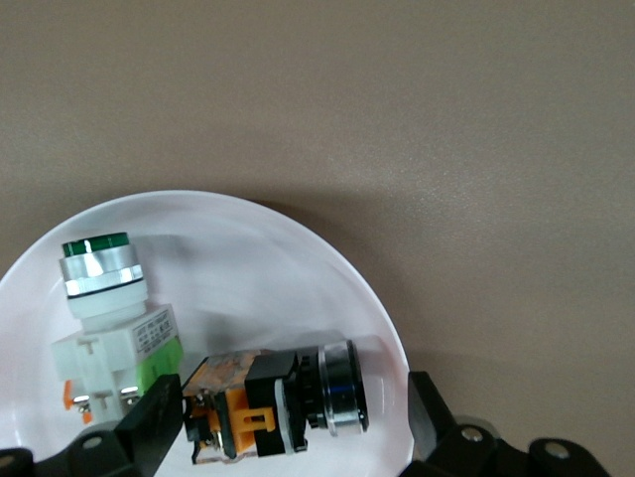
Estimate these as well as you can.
Out of the green cap at pixel (96,244) and the pink plate at pixel (248,249), which is closer to where the gripper's fingertips are?
a) the green cap
b) the pink plate
b
Which direction, right or left, gets the orange switch at pixel (273,402) over to the green cap at pixel (96,244)?
a) left
b) right
a
